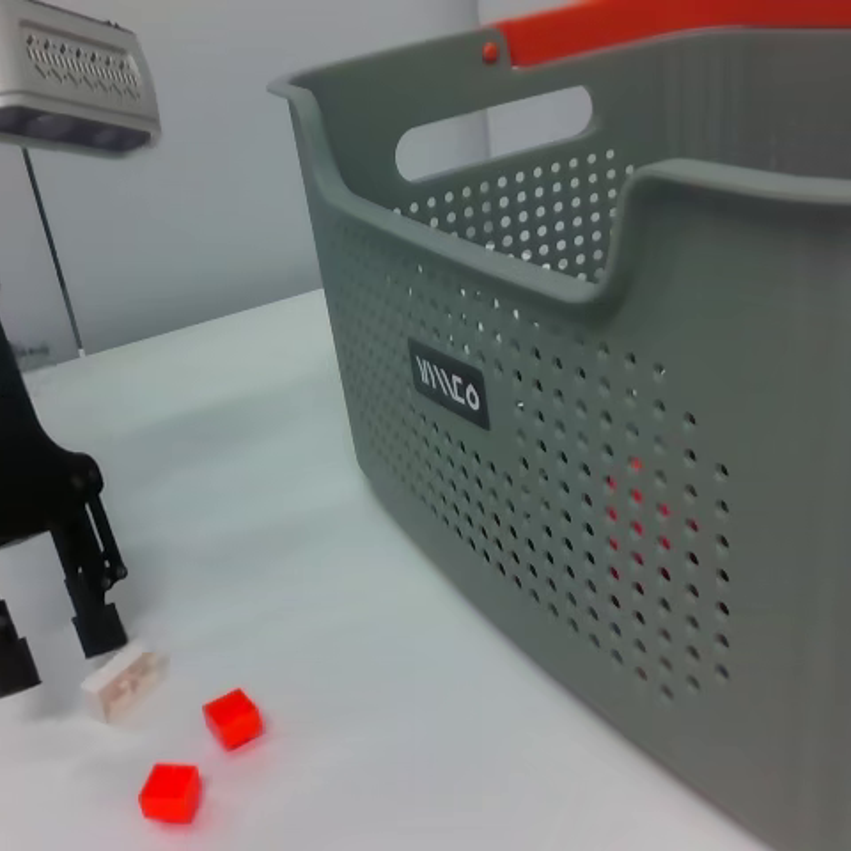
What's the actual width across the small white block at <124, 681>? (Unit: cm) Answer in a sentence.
Edge to edge, the small white block at <124, 681> spans 2.1 cm.
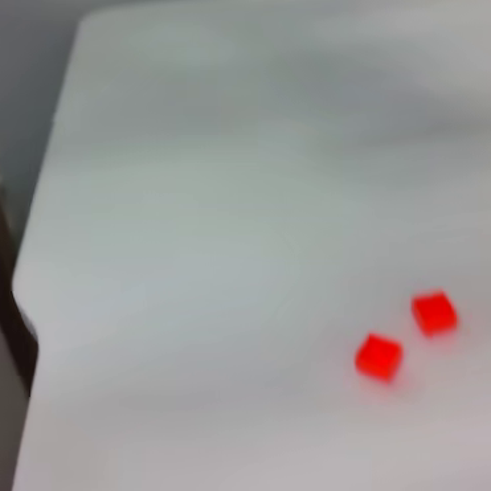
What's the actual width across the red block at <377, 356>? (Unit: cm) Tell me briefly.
Edge to edge, the red block at <377, 356> spans 1.8 cm.
